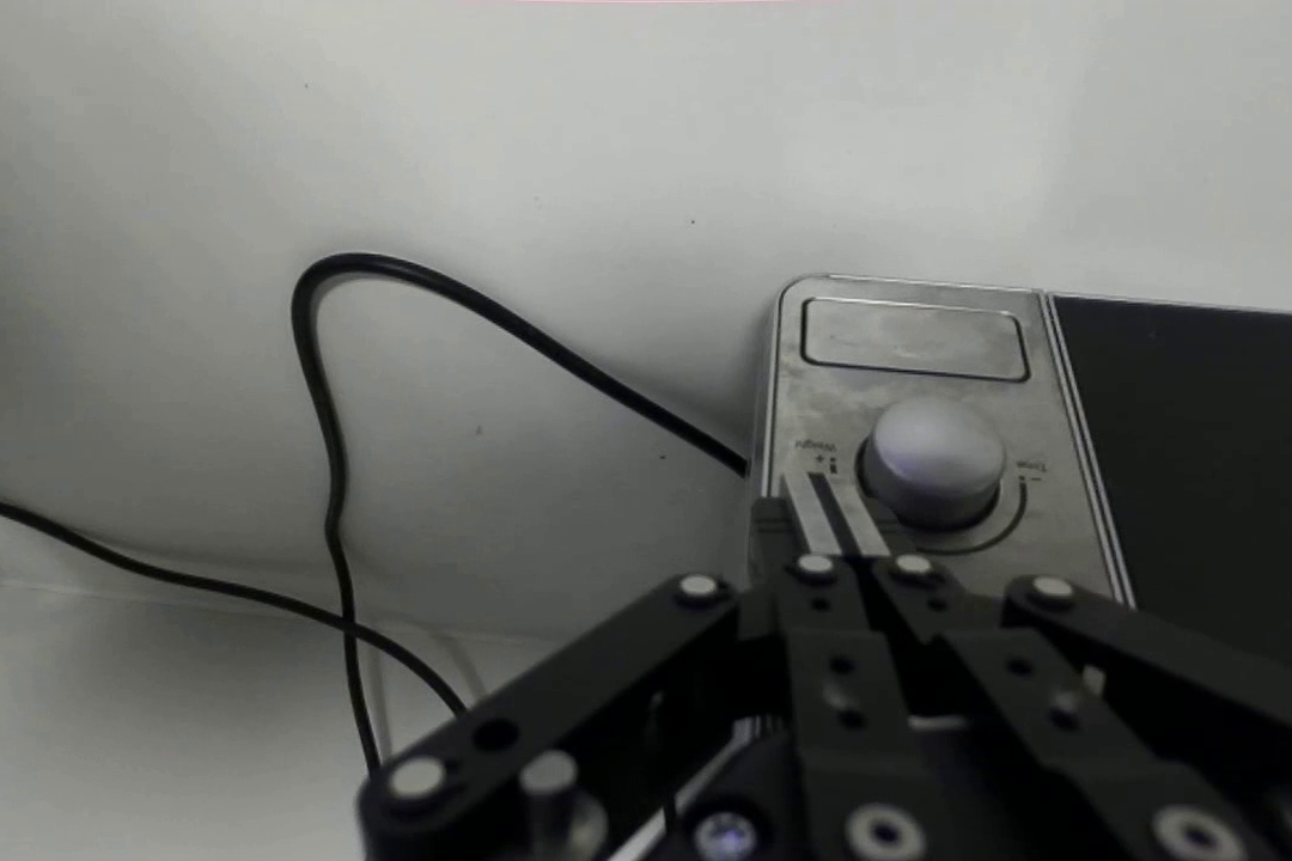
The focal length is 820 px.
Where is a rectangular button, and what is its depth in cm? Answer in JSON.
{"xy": [888, 336], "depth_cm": 22.8}
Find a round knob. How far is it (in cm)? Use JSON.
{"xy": [936, 456], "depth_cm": 18.6}
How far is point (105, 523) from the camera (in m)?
0.464
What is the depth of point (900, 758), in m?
0.080
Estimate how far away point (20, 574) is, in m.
0.538
